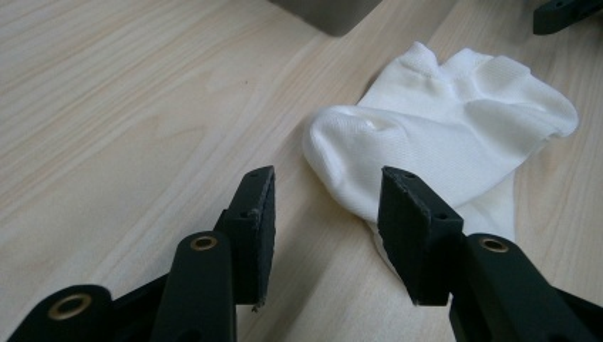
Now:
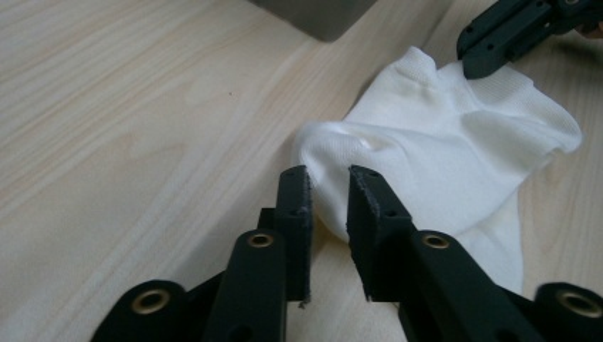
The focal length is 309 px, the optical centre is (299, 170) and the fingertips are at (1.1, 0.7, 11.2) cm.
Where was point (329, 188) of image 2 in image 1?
[336, 165]
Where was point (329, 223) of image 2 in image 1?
[338, 198]
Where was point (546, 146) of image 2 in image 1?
[544, 131]
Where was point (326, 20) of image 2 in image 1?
[335, 16]
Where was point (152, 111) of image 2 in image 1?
[176, 97]
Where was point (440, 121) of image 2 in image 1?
[444, 110]
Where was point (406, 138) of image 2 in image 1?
[408, 121]
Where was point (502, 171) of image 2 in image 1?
[501, 154]
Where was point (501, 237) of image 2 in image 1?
[496, 216]
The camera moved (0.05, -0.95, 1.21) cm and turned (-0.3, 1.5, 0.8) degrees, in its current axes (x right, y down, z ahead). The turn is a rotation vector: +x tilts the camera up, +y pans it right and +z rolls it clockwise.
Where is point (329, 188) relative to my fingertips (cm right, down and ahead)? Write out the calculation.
In image 1: (336, 165)
Lens distortion: small
Without the rotation = (336, 165) rotated by (0.3, -1.5, -0.8) degrees = (328, 163)
Disparity in y = 163 - 188 = -25 px
Pixels from centre = 163 - 170 = -7 px
Depth = (focal length · move down - pixels from centre · move ahead) / disparity = (309 · (-0.95) - (-7) · 1.21) / (-25) = (-293.55 - (-8.47)) / (-25) = -285.08 / (-25) = 11.4 cm
Right of the camera = (x - centre x) · depth / focal length = (329 - 299) · 11.4 / 309 = 1.1 cm
Down from the camera = (y - centre y) · depth / focal length = (188 - 170) · 11.4 / 309 = 0.7 cm
Offset = (right, down, depth) - fingertips = (1.1, 0.7, 11.4) - (1.1, 0.7, 11.2) = (0.0, 0.0, 0.2) cm
If I closed now, would that point be between the fingertips? yes
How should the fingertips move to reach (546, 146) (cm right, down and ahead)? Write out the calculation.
In image 1: (544, 131)
Lens distortion: small
Without the rotation = (544, 131) rotated by (0.3, -1.5, -0.8) degrees = (531, 127)
Disparity in y = 127 - 146 = -19 px
Pixels from centre = 127 - 170 = -43 px
Depth = (focal length · move down - pixels from centre · move ahead) / disparity = (309 · (-0.95) - (-43) · 1.21) / (-19) = (-293.55 - (-52.03)) / (-19) = -241.52 / (-19) = 12.7 cm
Right of the camera = (x - centre x) · depth / focal length = (546 - 299) · 12.7 / 309 = 10.2 cm
Down from the camera = (y - centre y) · depth / focal length = (146 - 170) · 12.7 / 309 = -1.0 cm
Offset = (right, down, depth) - fingertips = (10.2, -1.0, 12.7) - (1.1, 0.7, 11.2) = (9.1, -1.7, 1.5) cm
If I closed now, would that point be between the fingertips? no
